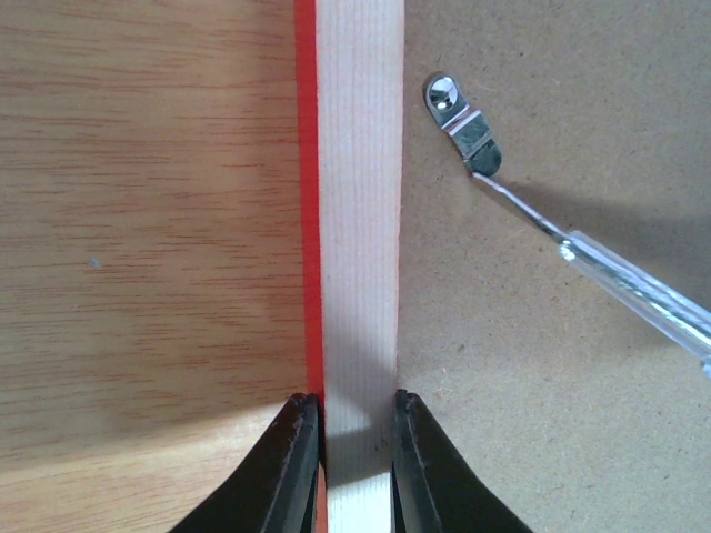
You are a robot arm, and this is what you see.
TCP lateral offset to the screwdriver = 0.062 m to the right
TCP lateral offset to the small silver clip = 0.023 m to the right
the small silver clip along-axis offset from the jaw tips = 0.026 m
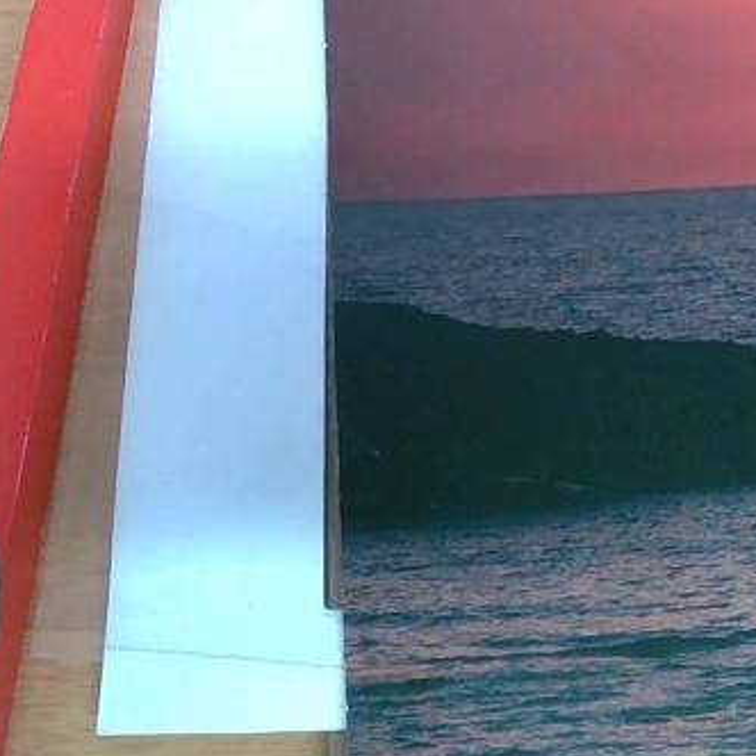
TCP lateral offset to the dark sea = 0.055 m to the right
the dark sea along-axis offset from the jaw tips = 0.077 m
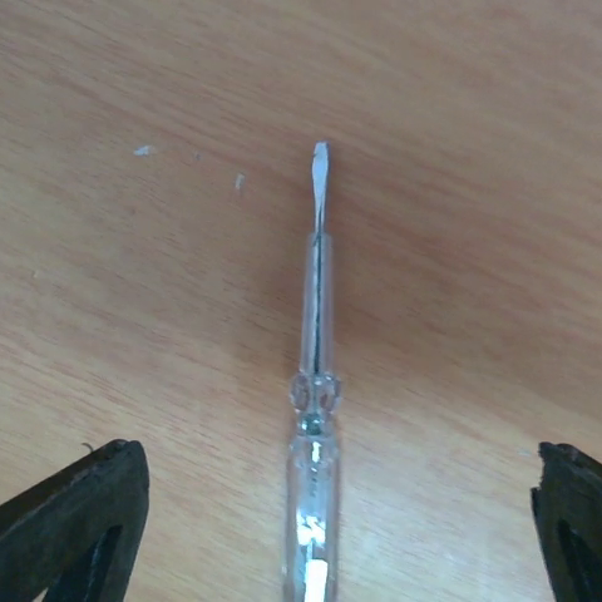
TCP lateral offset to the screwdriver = 0.008 m to the left
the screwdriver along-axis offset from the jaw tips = 0.023 m
